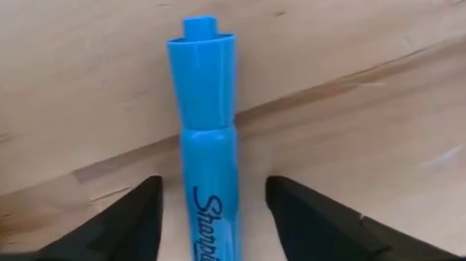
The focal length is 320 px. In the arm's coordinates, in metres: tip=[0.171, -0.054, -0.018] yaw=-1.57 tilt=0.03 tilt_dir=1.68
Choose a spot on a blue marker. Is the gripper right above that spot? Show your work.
Blue marker: at (208, 188)
Spot straight below the gripper: (222, 192)
Offset right in the image ≈ -0.005 m
Offset up in the image ≈ 0.010 m
Image right, in the arm's axes = (cos(yaw), sin(yaw)) = (cos(-1.57), sin(-1.57)) = (0.001, -1.000)
Image up, in the arm's axes = (-sin(yaw), cos(yaw)) = (1.000, 0.001)
Move = offset right × image right + offset up × image up = -0.005 × (0.001, -1.000) + 0.010 × (1.000, 0.001) = (0.010, 0.005) m
New position = tip + move = (0.171, -0.054) + (0.010, 0.005) = (0.181, -0.049) m
Length of the move = √(0.010² + 0.005²) = 0.011 m
Lined up (within 0.02 m)? 0.011 < 0.02, so yes
